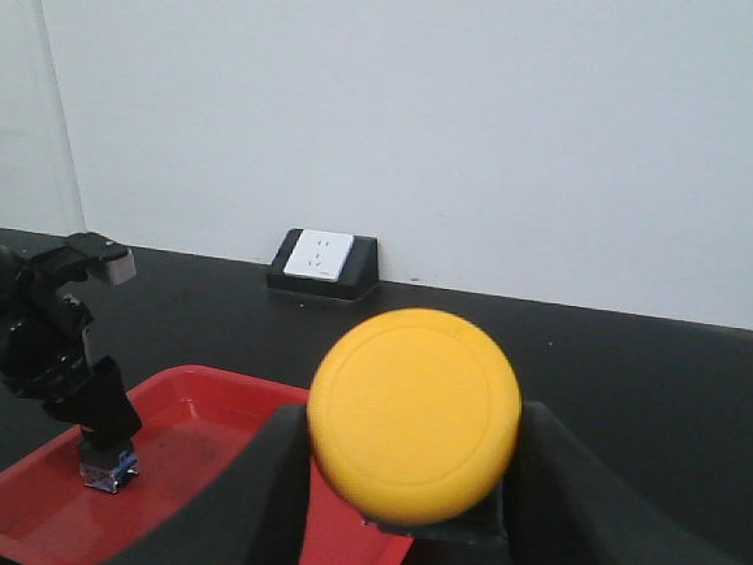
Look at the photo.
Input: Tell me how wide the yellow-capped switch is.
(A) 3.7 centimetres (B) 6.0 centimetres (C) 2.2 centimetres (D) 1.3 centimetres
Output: (A)
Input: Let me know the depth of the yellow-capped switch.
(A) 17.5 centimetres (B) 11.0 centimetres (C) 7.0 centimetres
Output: (B)
